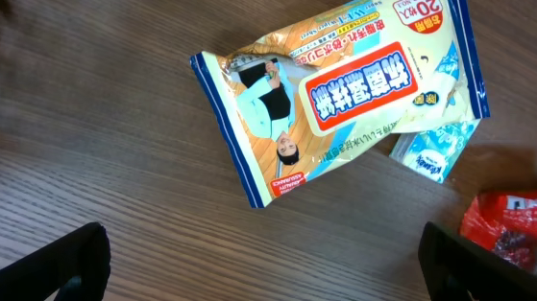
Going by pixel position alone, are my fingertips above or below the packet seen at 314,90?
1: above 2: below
2
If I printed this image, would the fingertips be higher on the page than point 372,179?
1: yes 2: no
2
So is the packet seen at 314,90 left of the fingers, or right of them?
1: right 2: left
1
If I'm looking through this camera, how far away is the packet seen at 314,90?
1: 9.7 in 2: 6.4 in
1
